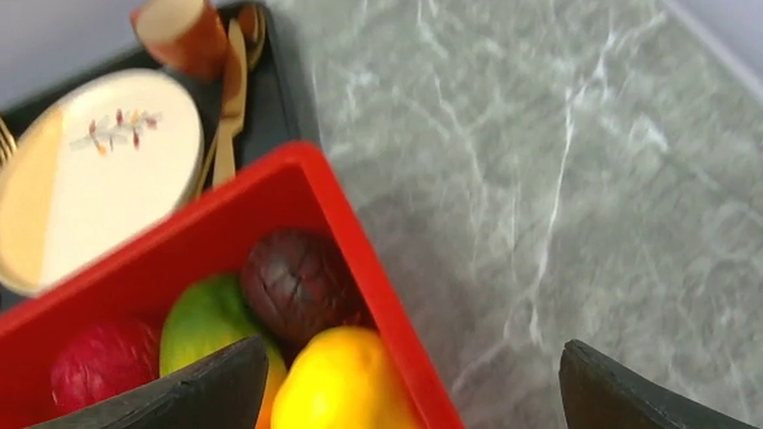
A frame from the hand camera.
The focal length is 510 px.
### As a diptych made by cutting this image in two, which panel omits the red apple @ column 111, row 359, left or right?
Right.

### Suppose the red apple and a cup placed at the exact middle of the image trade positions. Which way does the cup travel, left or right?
Left.

